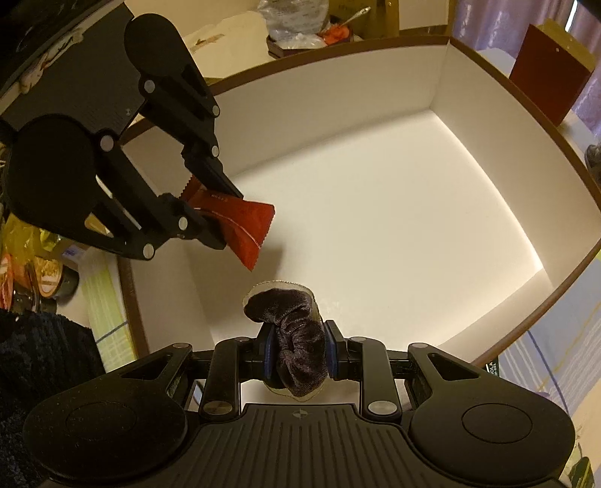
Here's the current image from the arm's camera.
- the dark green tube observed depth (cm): dark green tube not found
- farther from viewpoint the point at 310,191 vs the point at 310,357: point at 310,191
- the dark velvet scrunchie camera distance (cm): 10.8
